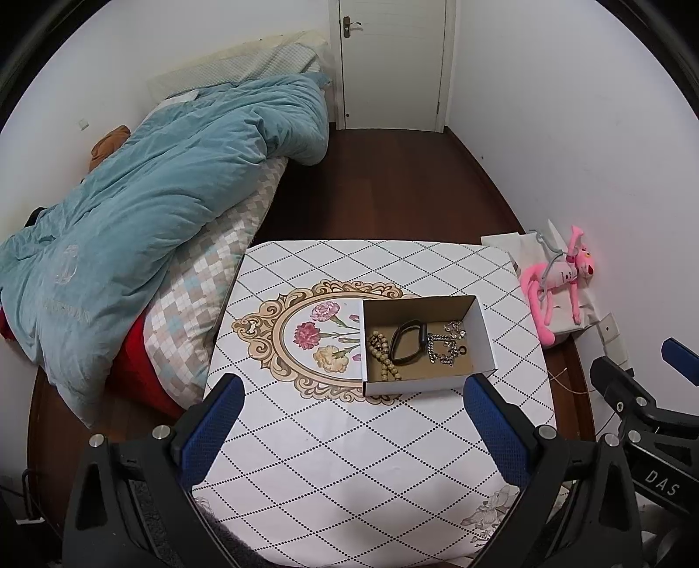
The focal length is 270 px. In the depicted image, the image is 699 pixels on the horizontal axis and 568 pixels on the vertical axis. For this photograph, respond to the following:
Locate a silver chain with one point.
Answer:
(446, 348)

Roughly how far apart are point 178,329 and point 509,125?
1593mm

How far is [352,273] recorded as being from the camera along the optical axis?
49.2cm

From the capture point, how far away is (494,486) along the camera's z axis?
0.889 feet

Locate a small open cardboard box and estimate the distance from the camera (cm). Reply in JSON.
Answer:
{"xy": [483, 332], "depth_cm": 34.7}

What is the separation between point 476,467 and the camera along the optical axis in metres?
0.292

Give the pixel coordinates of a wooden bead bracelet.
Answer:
[382, 354]

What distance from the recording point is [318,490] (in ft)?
0.941

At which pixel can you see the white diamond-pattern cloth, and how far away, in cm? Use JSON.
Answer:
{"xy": [332, 446], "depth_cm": 32.4}

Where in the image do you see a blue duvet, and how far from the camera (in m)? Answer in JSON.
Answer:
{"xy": [144, 210], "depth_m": 0.368}

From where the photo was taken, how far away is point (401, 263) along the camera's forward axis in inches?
19.88

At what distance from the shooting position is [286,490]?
28.6cm

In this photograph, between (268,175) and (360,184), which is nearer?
(268,175)

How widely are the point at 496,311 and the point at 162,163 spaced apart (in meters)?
0.857

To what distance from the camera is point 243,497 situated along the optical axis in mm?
274

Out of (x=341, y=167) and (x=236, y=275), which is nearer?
(x=236, y=275)

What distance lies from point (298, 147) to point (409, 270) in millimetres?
663

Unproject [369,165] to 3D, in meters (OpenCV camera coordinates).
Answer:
(0.111, -0.847, 1.577)

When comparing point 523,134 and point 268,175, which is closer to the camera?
point 268,175

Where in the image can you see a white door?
(393,61)

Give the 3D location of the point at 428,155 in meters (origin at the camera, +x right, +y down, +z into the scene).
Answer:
(0.547, -1.019, 1.680)

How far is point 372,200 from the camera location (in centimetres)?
134.3

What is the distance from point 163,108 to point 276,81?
80.5cm
